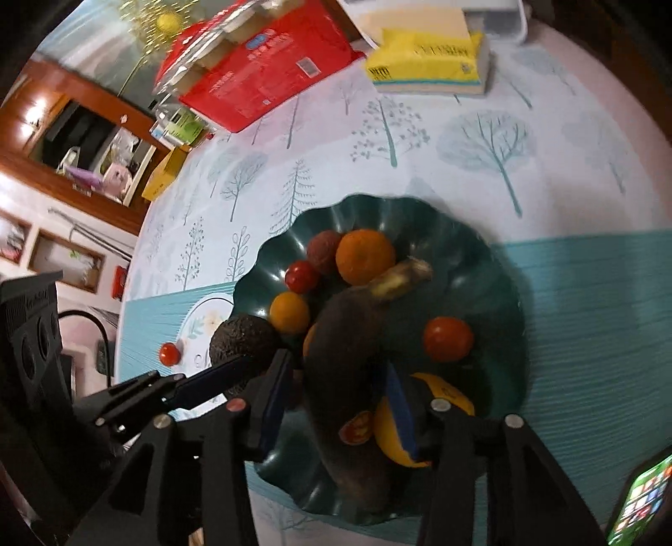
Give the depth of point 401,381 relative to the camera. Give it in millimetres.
Close to 93 mm.

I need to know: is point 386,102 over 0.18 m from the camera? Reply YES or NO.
YES

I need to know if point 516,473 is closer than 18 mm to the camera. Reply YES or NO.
NO

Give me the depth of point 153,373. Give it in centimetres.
Around 13.4 cm.

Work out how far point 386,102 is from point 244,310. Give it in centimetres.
It comes to 27.6 cm.

